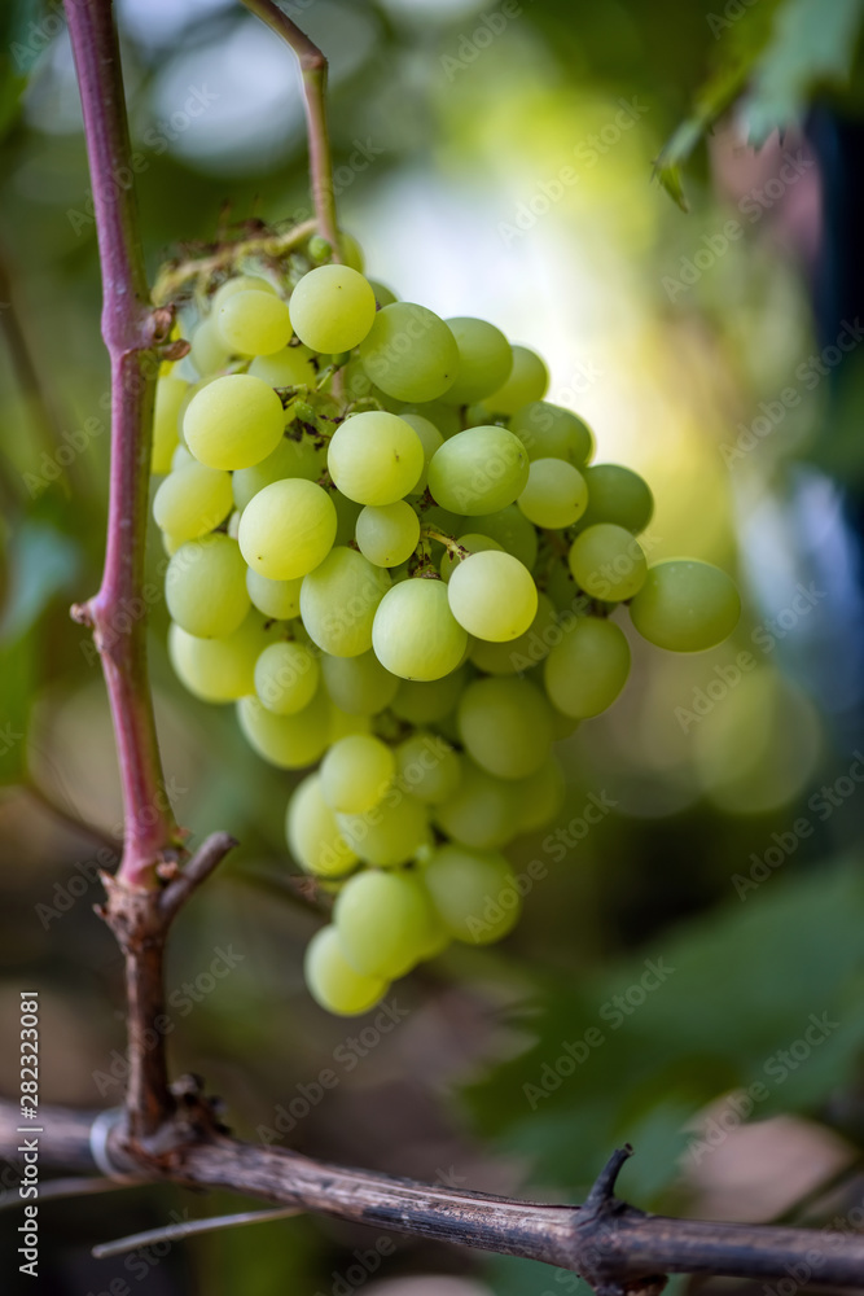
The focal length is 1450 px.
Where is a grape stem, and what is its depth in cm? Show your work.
Pixel: (227, 259)
Opposite edges: (153, 288), (316, 224)
Span in pixels = √((316 - 153)² + (288 - 224)²) = 175 px
True span ≈ 3.5 cm
Depth = focal length × true span / span in pixels = 1450 × 3.5 / 175 = 29.0 cm
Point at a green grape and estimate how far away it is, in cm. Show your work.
Pixel: (685, 605)
Opposite edges: (630, 609), (740, 603)
Span in pixels = √((740 - 630)² + (609 - 603)²) = 110 px
True span ≈ 2.1 cm
Depth = focal length × true span / span in pixels = 1450 × 2.1 / 110 = 27.7 cm
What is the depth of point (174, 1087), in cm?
28.9
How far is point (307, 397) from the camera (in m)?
0.264
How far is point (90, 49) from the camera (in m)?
0.258
